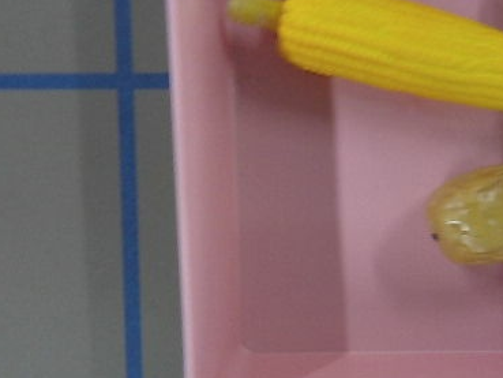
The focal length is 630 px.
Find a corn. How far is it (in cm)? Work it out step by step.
Location: (425, 48)
Edges: (402, 93), (423, 4)
Size in pixels = √((423 - 402)² + (93 - 4)²) = 91 px
Real size ≈ 4.8 cm
Depth = focal length · real size / size in pixels = 630 · 4.8 / 91 = 33.2 cm
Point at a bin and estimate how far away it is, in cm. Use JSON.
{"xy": [349, 258], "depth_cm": 38.5}
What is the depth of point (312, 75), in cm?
37.9
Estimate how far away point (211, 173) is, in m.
0.326
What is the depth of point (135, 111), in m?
0.383
